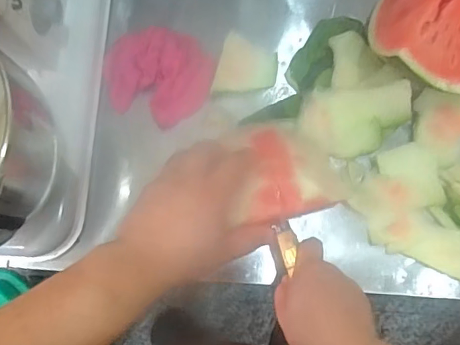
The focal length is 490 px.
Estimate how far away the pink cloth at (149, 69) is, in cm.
61.6
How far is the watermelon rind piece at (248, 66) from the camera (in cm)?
62.3
